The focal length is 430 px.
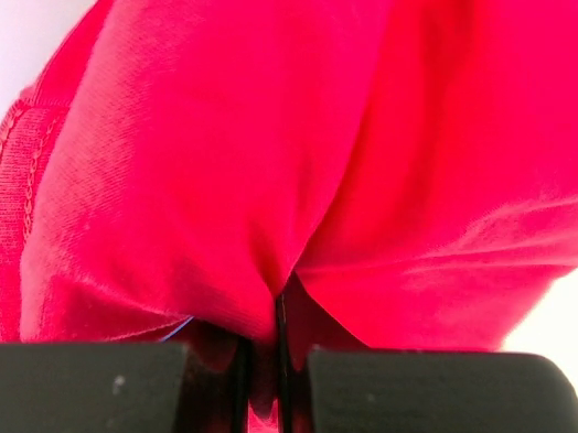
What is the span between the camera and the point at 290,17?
0.340 feet

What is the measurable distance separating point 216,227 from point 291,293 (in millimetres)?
26

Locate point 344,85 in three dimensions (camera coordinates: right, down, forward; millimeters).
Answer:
(14, -34, 113)

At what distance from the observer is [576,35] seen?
0.468ft

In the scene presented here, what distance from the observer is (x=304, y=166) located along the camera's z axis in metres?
0.111

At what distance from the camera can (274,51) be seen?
4.04 inches

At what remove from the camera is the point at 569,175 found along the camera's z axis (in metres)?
0.148

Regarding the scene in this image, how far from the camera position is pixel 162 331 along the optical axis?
0.092m

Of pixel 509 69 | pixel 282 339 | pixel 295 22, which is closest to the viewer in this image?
pixel 282 339

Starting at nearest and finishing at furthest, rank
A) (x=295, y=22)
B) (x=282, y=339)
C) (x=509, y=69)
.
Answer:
(x=282, y=339)
(x=295, y=22)
(x=509, y=69)

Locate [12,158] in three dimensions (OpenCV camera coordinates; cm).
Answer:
(-7.4, -1.6, 11.2)

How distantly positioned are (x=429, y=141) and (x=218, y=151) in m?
0.078

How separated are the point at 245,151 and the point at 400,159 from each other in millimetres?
62

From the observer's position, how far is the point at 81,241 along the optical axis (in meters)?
0.088

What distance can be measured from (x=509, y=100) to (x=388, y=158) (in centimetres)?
4.4

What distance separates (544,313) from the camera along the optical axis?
0.255 metres

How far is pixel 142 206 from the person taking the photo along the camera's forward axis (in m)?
0.089

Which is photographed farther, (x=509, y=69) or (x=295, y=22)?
(x=509, y=69)

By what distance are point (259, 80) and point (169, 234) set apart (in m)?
0.042

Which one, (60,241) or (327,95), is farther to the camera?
(327,95)

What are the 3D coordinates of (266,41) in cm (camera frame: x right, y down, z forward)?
(-0.5, -4.1, 10.1)
